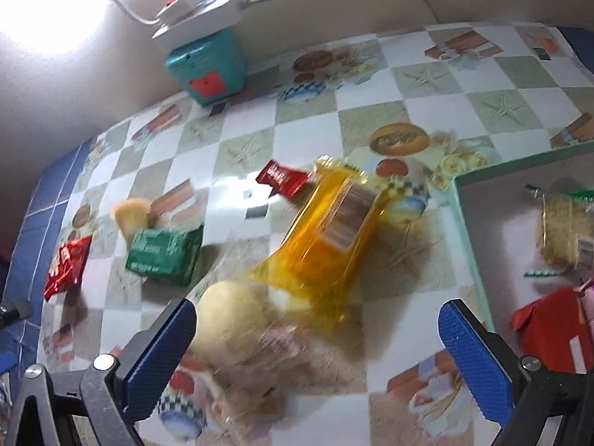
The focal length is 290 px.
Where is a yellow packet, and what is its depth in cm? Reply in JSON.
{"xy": [316, 260], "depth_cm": 17.1}
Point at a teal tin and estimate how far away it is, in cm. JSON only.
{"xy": [210, 68], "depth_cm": 30.0}
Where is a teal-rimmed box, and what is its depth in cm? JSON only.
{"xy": [491, 173], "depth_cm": 18.0}
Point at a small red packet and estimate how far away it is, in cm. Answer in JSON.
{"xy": [286, 182], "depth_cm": 23.6}
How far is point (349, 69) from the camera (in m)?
0.311
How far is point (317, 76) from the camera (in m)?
0.321
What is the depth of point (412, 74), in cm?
28.1
